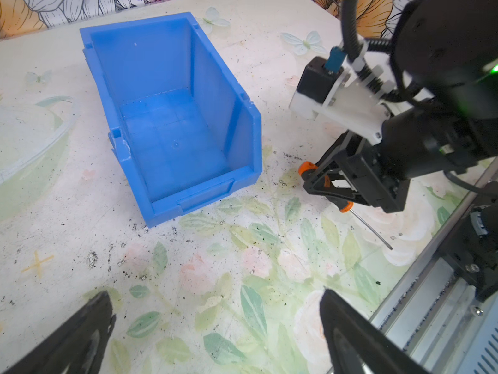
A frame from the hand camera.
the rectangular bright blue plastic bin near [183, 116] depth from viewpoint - 37.3 centimeters
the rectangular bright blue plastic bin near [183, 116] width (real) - 15.3 centimeters
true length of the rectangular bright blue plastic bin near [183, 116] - 25.5 centimeters
